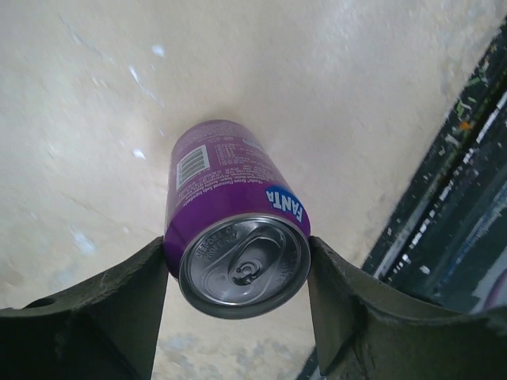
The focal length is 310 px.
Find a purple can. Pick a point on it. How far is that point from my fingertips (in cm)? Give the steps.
Where the fingertips would meet: at (240, 244), depth ≈ 14.8 cm
Purple can: at (236, 247), depth ≈ 11.7 cm
Ahead = object depth − fingertip depth = 11.7 − 14.8 = -3.1 cm
Right of the fingertips ≈ 0.0 cm
Down from the fingertips ≈ -0.4 cm
Distance = √(ahead² + right² + down²) = √((-3.1)² + 0.0² + (-0.4)²) = 3.1 cm
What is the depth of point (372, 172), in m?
0.266
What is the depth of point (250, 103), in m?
0.222
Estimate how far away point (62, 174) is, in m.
0.217
